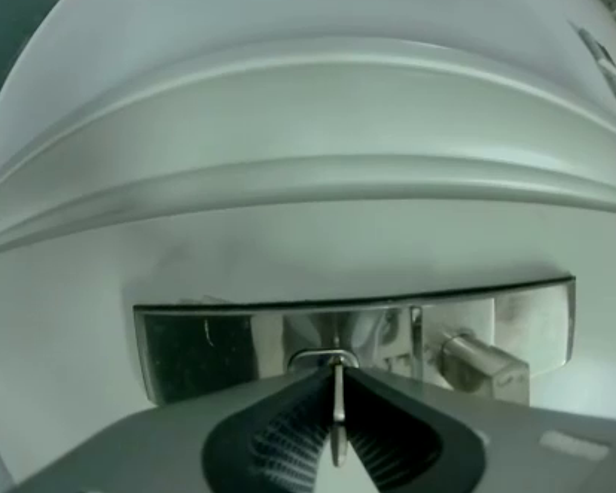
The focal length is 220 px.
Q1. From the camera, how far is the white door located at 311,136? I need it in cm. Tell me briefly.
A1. Approximately 13.3 centimetres.

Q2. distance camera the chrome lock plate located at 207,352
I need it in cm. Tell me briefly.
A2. 11.9 centimetres or so.

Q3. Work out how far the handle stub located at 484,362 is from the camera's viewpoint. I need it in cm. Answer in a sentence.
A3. I'd estimate 7.2 centimetres.

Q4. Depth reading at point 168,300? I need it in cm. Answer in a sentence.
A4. It's roughly 13.0 centimetres from the lens.

